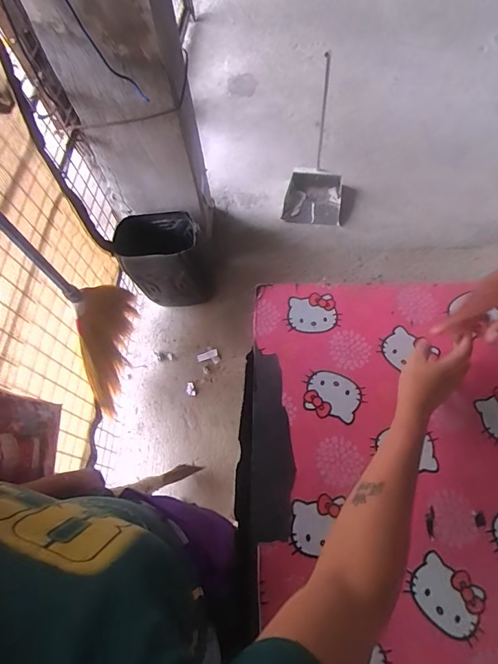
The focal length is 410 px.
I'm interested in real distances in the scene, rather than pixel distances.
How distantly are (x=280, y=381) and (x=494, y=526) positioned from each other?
33.7cm

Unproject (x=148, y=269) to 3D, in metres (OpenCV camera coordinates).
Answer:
(-0.360, -0.226, 1.463)

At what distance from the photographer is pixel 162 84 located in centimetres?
111.7

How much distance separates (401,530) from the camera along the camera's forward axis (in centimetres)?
41.1

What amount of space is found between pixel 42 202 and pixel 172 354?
2.573 ft

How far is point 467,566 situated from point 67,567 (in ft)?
1.590

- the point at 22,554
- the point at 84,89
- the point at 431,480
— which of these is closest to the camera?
the point at 22,554

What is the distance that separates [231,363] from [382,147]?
147.7 centimetres

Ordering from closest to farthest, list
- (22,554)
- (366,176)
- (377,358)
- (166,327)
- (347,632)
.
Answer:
(22,554)
(347,632)
(377,358)
(166,327)
(366,176)

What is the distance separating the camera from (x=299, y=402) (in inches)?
24.23

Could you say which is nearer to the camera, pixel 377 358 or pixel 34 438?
pixel 377 358

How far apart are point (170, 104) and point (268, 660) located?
1.280 metres

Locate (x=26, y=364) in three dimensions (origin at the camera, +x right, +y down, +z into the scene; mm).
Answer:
(-562, 83, 1029)

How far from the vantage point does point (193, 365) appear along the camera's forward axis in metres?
1.653

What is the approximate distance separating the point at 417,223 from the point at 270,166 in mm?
773

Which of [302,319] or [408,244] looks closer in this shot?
[302,319]

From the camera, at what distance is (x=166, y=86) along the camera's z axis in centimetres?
112.3

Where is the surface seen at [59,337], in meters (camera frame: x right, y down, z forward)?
(-0.544, 0.017, 1.168)

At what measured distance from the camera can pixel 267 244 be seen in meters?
1.898

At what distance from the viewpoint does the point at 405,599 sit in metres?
0.503

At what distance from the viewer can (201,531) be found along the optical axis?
61.3 cm

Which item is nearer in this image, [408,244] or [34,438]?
[34,438]

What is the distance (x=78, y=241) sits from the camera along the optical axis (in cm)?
126.2
